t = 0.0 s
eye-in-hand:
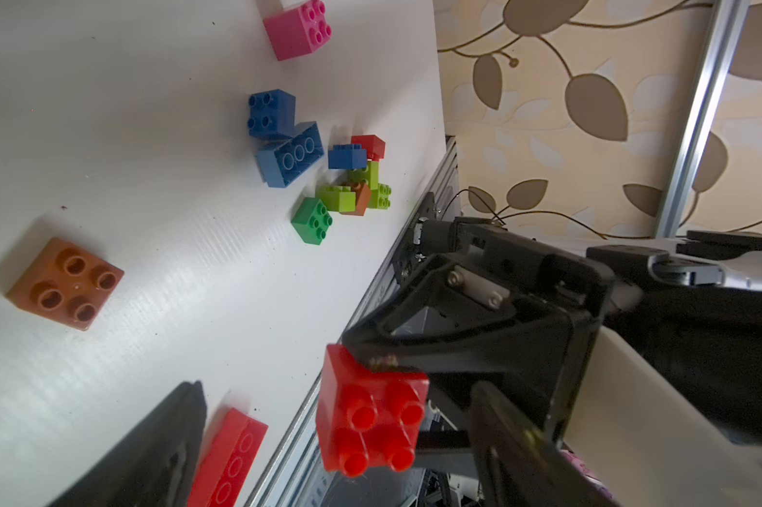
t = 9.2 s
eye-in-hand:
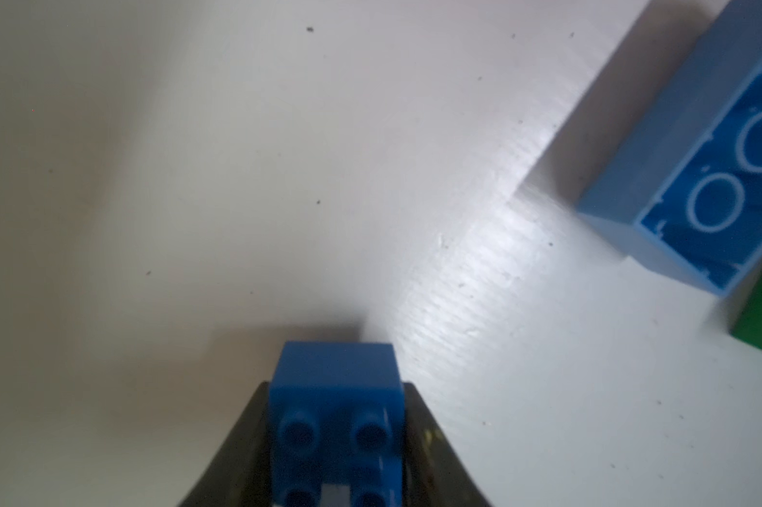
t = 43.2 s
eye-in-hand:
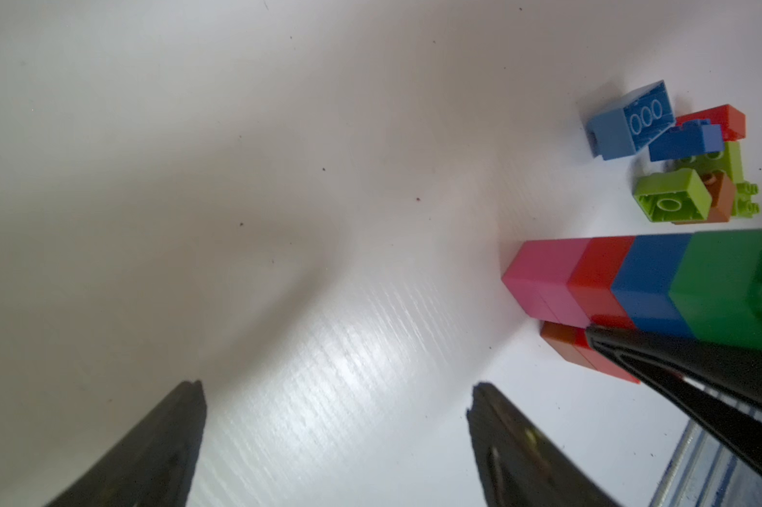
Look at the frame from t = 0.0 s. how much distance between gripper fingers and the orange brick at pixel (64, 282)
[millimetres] 144 mm.
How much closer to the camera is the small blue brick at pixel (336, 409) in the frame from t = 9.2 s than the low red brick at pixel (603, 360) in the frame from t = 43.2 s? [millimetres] 92 mm.
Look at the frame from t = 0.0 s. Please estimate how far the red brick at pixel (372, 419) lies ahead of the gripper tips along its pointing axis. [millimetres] 7 mm.
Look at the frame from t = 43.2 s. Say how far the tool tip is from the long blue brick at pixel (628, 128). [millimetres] 243 mm.
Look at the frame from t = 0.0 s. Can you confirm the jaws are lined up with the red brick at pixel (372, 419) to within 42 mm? Yes.
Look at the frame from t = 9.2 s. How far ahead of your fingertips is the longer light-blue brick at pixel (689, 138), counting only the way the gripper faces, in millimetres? 11 mm.
